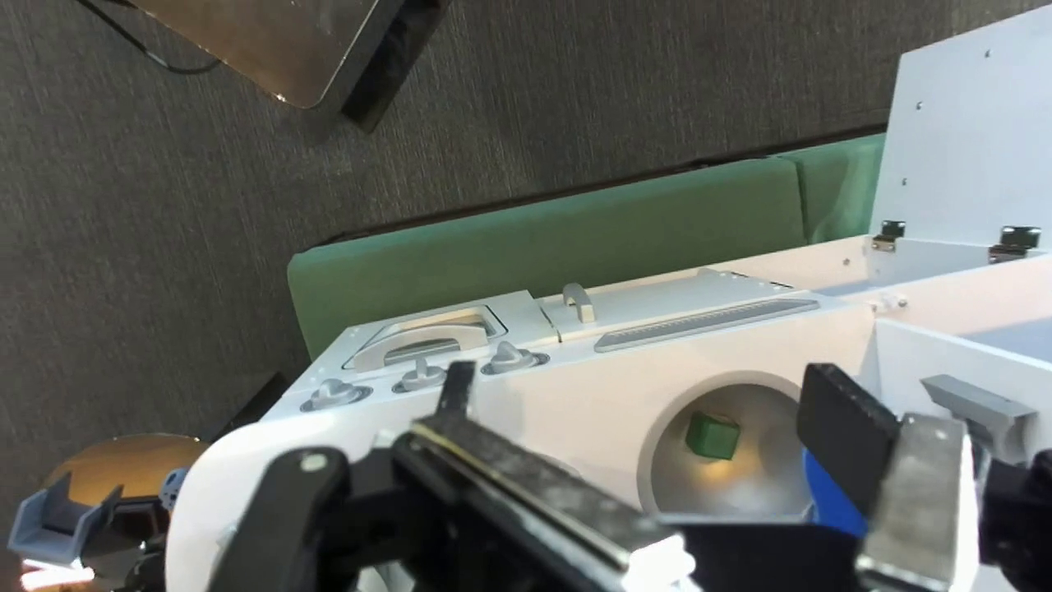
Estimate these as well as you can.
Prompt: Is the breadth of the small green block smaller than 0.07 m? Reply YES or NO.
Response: YES

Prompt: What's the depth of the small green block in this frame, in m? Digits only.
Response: 0.480

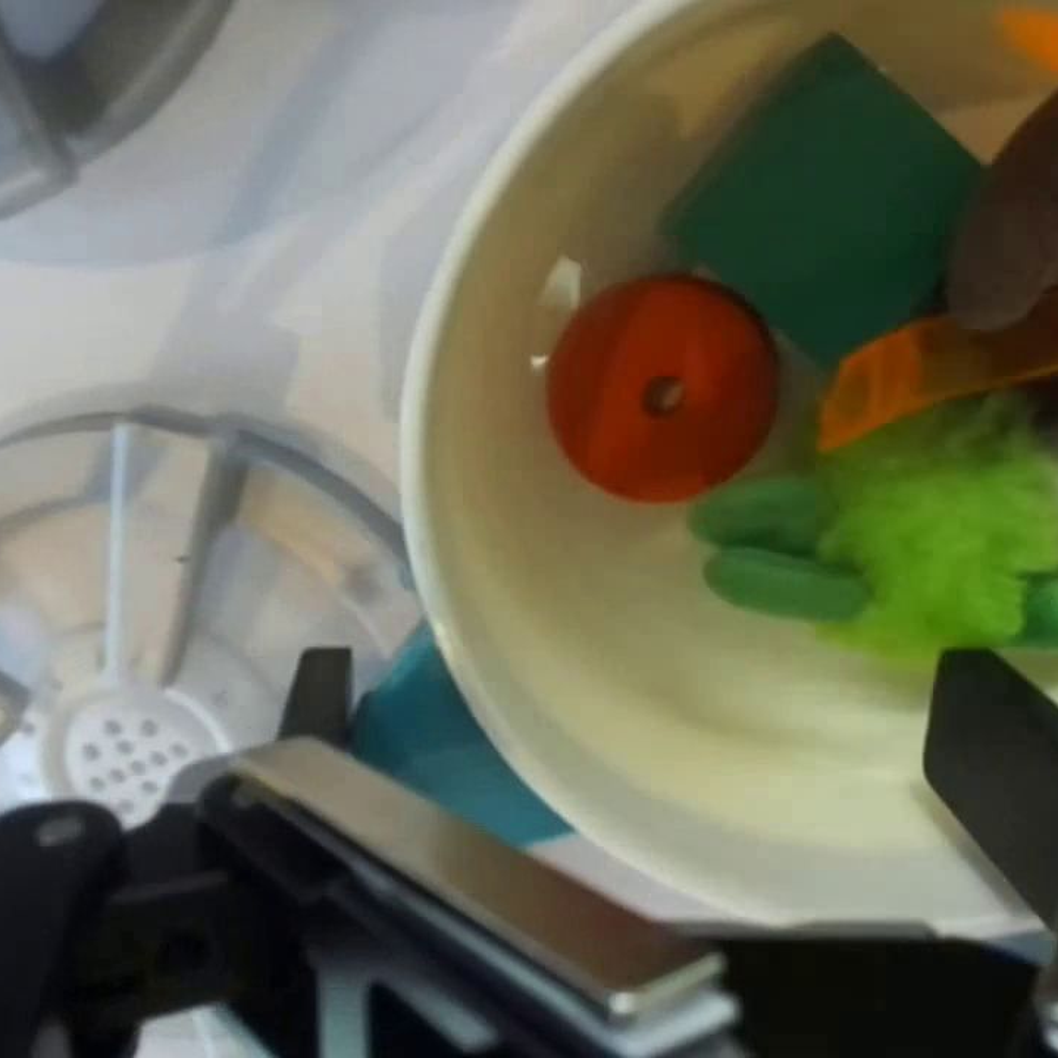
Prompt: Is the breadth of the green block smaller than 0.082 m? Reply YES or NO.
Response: YES

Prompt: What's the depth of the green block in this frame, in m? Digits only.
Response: 0.149

